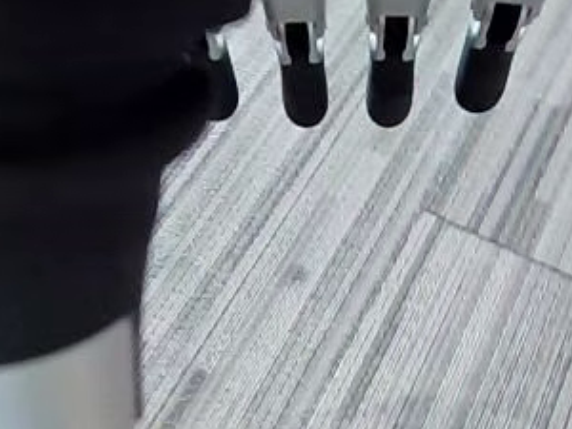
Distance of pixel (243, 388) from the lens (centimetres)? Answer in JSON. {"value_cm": 49.6}
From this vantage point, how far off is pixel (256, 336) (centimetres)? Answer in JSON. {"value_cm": 51.5}
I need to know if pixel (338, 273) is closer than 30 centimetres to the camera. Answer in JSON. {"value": false}
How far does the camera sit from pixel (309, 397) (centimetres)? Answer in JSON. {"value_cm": 48.8}
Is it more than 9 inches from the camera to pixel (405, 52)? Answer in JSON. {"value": false}
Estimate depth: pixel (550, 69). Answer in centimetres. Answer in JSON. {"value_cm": 62.3}
